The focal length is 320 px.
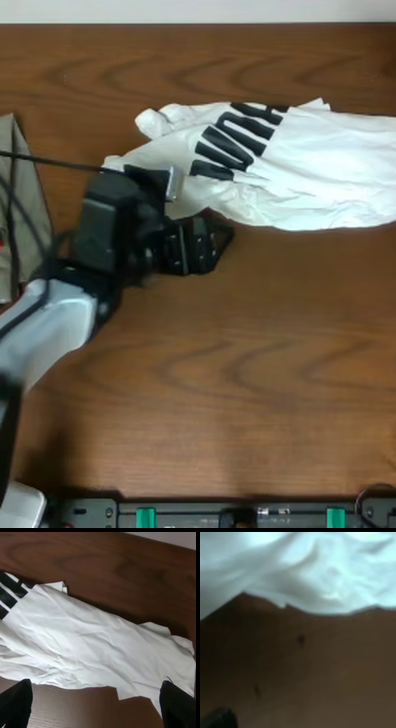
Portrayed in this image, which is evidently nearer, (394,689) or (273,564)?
(273,564)

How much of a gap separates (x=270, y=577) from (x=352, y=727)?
0.103 m

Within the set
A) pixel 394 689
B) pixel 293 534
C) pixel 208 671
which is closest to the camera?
pixel 208 671

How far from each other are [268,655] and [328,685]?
1.61 inches

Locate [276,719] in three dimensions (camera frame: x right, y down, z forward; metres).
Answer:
(-0.010, 0.048, 0.178)

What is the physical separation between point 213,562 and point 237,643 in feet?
0.145

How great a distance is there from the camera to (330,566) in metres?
0.209

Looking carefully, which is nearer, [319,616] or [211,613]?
[211,613]

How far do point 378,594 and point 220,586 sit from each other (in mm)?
112

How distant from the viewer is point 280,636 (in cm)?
18.8

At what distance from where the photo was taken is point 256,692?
0.579 ft

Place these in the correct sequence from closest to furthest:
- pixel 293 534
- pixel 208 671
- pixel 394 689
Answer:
pixel 208 671 → pixel 293 534 → pixel 394 689

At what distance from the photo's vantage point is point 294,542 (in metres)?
0.189

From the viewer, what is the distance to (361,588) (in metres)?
0.220

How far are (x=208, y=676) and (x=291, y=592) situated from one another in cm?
6.5

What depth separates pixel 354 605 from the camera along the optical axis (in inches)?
8.49

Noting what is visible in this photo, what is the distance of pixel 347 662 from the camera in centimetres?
20.4

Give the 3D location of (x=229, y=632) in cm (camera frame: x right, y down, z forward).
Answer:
(-3.5, 0.1, 17.7)

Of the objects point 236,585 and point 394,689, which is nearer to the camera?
point 236,585

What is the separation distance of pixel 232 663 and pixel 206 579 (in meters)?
0.045

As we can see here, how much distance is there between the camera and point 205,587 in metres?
0.175

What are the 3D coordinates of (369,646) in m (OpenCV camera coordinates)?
(0.049, 0.011, 0.214)

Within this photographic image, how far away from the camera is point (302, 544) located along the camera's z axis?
191 mm
